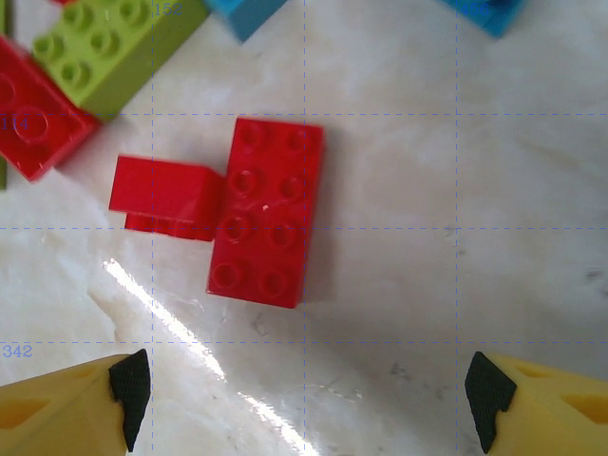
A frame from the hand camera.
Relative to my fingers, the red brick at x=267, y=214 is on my left.
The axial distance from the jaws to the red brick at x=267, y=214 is 0.05 m.
